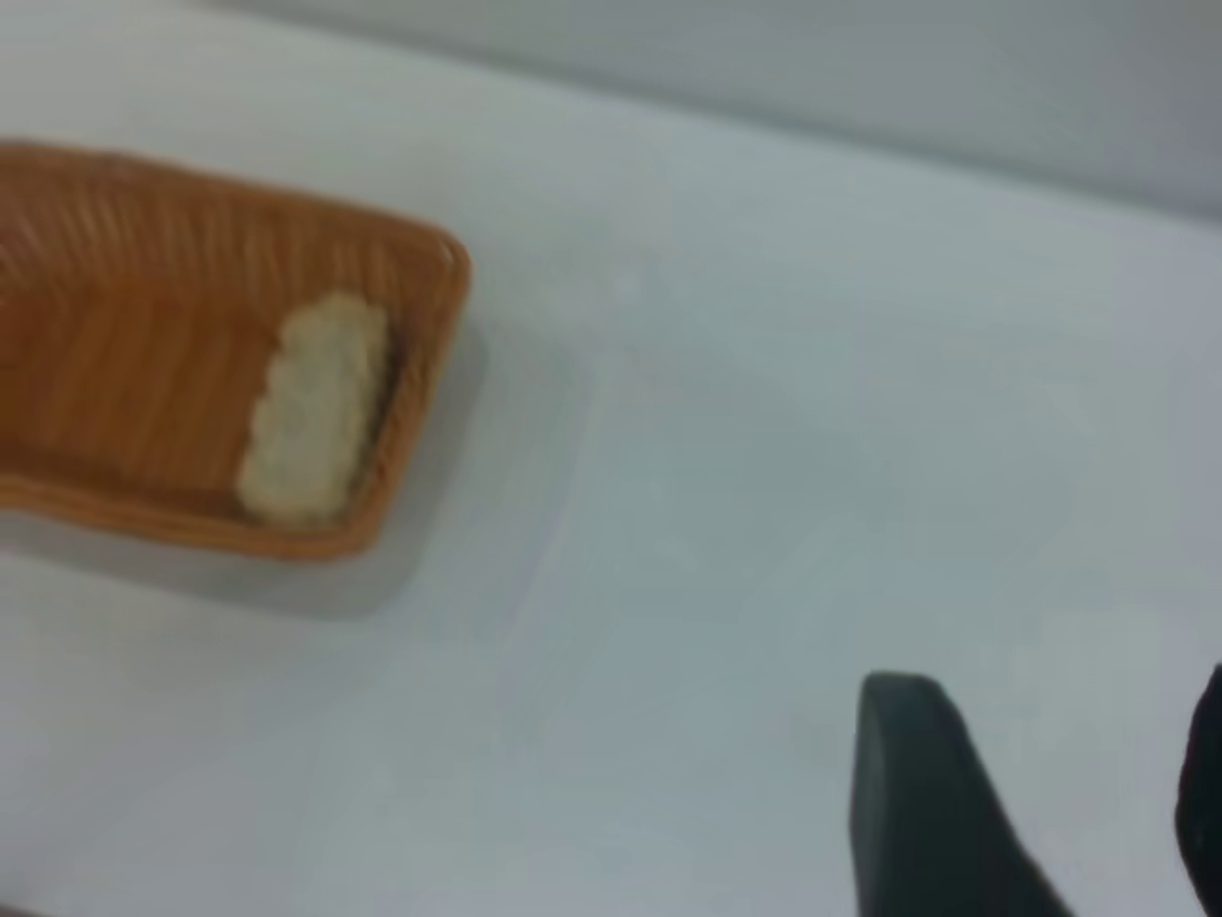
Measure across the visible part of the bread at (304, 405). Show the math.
True span ≈ 6.3 cm
Endpoints: (265, 392), (375, 429)
Apparent span = √((375 − 265)² + (429 − 392)²) = 116 px
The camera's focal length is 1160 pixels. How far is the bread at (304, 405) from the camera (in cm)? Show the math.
Distance = focal length × true span ÷ apparent span = 1160 × 6.3 ÷ 116 = 63.0 cm
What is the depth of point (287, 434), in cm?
60.7
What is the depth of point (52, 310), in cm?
68.9
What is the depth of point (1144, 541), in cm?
66.1
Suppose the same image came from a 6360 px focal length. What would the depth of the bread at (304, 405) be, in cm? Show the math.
Distance = focal length × true span ÷ apparent span = 6360 × 6.3 ÷ 116 = 345.4 cm
